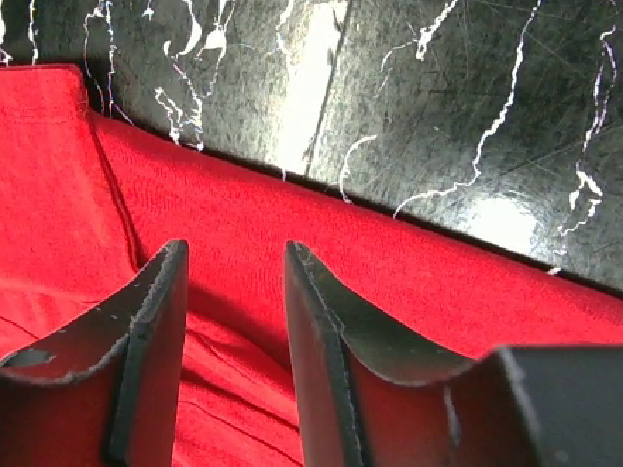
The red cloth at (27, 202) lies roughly 0.17 metres from the fingertips.
